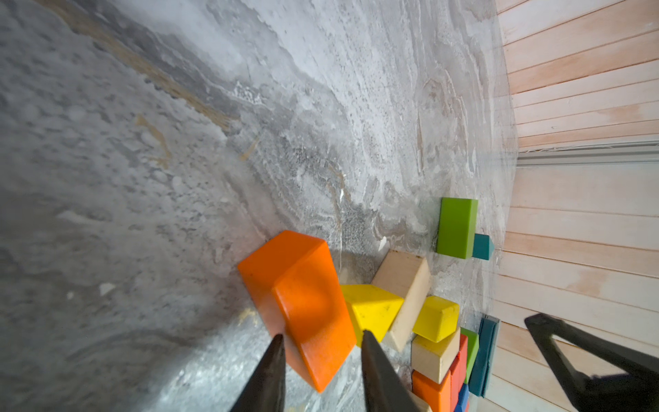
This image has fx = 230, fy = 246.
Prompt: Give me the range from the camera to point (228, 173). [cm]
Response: 9 cm

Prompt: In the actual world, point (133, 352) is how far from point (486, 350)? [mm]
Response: 595 mm

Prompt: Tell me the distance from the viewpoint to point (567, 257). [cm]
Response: 58 cm

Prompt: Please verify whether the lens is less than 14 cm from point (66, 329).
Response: yes

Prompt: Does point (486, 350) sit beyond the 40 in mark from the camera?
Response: no

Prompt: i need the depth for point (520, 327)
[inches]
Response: 24 in

